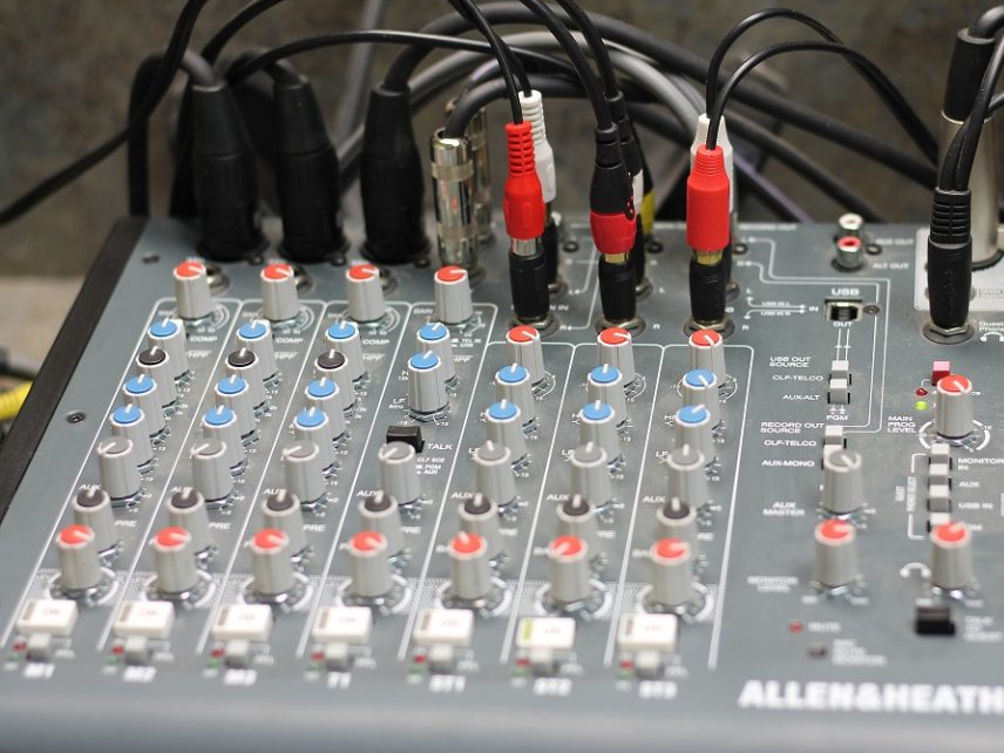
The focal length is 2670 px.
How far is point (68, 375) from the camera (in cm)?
83.0
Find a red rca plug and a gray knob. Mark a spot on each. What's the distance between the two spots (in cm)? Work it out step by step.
Red rca plug: at (522, 187), depth ≈ 82.1 cm
Gray knob: at (671, 572), depth ≈ 72.1 cm
Offset in the image plane ≈ 11.9 cm
Depth offset = 82.1 - 72.1 = 10.0 cm
Total distance = √(offset in the image plane² + depth offset²) = √(11.9² + 10.0²) = 15.5 cm
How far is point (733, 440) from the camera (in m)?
0.785
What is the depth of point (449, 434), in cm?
79.5
